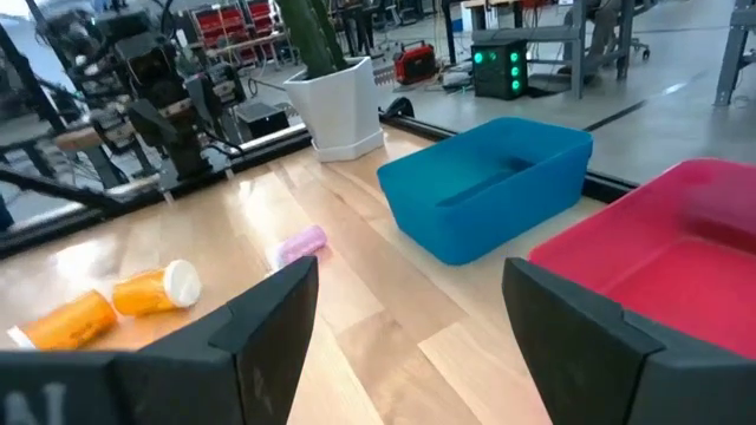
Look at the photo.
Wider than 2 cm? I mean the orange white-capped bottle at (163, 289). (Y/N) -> Y
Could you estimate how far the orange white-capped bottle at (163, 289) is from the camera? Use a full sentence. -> From where the picture was taken, the orange white-capped bottle at (163, 289) is about 362 mm away.
